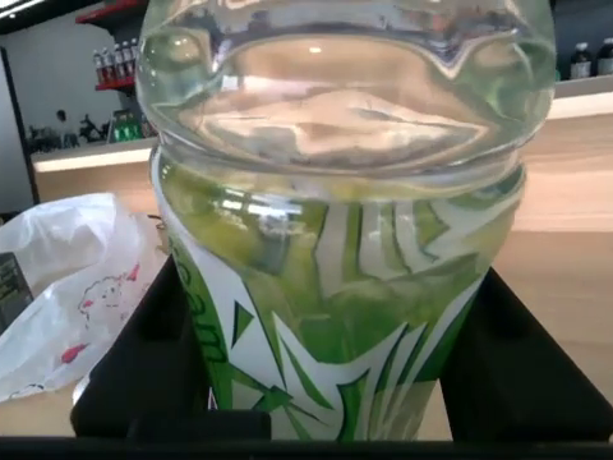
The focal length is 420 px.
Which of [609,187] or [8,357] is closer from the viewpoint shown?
[8,357]

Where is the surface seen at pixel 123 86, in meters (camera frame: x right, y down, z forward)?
(-1.010, -0.789, 2.243)

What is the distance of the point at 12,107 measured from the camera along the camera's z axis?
719mm

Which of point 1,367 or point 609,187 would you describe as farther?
point 609,187

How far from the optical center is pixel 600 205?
479 millimetres

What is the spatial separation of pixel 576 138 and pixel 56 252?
0.692 m

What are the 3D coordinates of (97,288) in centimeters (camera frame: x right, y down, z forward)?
(-22.0, 6.1, 42.8)

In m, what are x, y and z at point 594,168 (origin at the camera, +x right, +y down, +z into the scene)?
(0.316, -0.068, 0.472)

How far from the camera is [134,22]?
2.191m

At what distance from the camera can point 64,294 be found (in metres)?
0.401

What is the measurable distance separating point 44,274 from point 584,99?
2.359 ft

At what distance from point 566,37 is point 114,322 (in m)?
1.977

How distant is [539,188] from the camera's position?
0.502 meters

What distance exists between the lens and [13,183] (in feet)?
2.443

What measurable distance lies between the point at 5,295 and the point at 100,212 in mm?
149

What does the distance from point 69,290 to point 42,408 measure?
10.9 cm

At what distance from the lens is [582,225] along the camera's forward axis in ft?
1.616

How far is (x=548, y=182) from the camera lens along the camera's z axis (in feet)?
1.624

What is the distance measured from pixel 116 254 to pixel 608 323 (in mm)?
481

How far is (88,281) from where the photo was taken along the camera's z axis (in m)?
0.424
